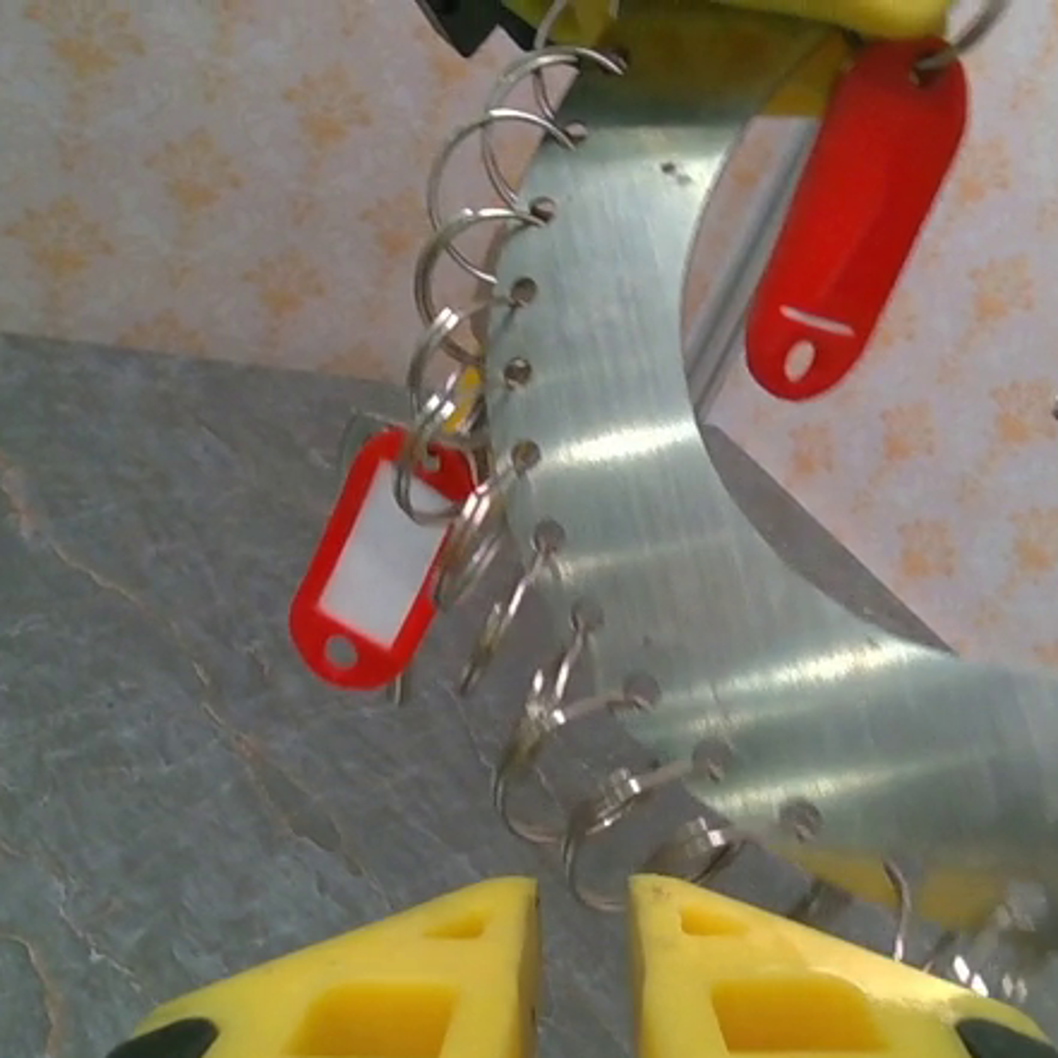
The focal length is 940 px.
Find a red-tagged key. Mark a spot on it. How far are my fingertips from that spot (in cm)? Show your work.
Where the fingertips would meet: at (589, 920), depth ~ 9.3 cm
Red-tagged key: at (893, 130), depth ~ 11.8 cm
Ahead = object depth - fingertip depth = 11.8 - 9.3 = 2.5 cm
Right of the fingertips ~ 3.9 cm
Down from the fingertips ~ -9.1 cm
Straight-line distance = sqrt(ahead**2 + right**2 + down**2) = sqrt(2.5**2 + 3.9**2 + (-9.1)**2) = 10.2 cm
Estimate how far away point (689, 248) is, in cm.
11.9
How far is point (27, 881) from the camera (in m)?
0.288
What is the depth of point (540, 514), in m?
0.119
